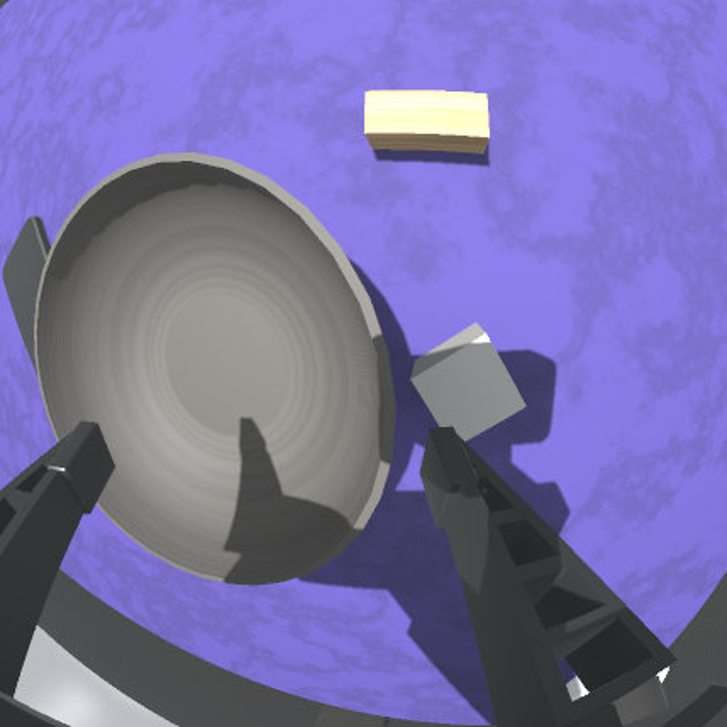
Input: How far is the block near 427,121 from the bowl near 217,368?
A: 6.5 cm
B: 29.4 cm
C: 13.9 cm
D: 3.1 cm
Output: C
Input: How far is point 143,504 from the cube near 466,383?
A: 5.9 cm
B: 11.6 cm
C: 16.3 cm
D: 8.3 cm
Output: C
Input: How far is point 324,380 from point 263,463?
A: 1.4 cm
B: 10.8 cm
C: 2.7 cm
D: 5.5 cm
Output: D
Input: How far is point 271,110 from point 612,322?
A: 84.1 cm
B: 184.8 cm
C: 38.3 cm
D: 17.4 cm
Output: D
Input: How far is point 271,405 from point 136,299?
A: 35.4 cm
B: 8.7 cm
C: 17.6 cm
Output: B
